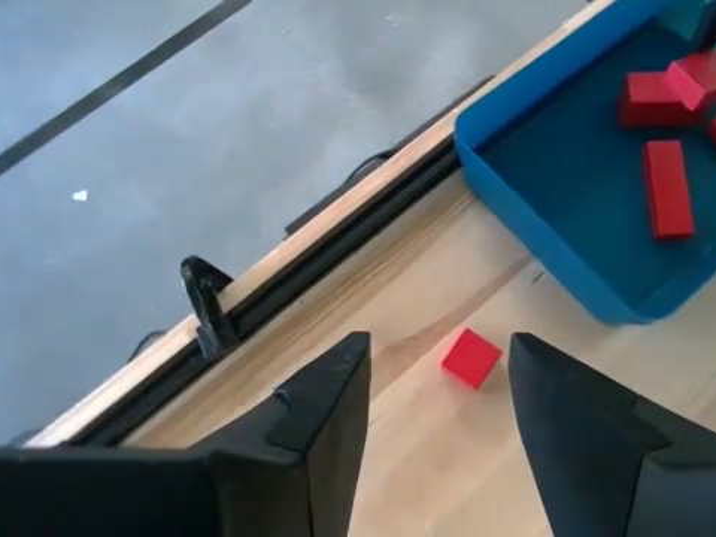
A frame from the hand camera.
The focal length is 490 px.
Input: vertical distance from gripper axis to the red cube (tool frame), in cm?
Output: 10.5 cm down
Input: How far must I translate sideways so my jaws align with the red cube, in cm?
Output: 3.3 cm right
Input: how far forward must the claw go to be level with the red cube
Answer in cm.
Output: 18.1 cm
